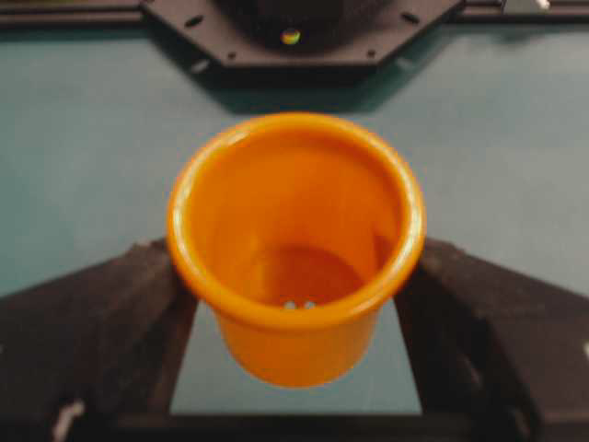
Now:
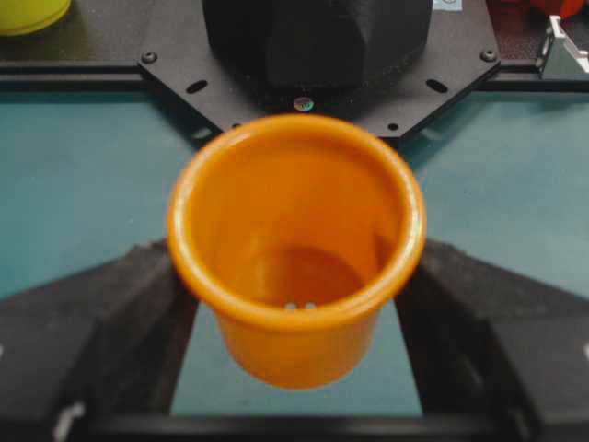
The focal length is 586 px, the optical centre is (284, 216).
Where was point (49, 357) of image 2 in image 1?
on the gripper
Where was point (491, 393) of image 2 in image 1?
on the gripper
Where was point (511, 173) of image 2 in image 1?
[474, 94]
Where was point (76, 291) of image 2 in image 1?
on the gripper
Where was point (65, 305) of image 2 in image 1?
on the gripper
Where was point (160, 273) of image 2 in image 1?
on the gripper
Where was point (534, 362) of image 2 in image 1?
on the gripper
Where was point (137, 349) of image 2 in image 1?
on the gripper
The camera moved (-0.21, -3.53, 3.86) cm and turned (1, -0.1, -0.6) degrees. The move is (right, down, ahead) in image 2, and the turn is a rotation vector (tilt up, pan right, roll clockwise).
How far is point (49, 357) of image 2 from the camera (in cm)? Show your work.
In image 1: it moves with the camera, so can't triangulate
Depth ≈ 9.1 cm
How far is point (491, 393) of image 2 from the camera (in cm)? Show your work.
In image 1: it moves with the camera, so can't triangulate
Depth ≈ 9.1 cm
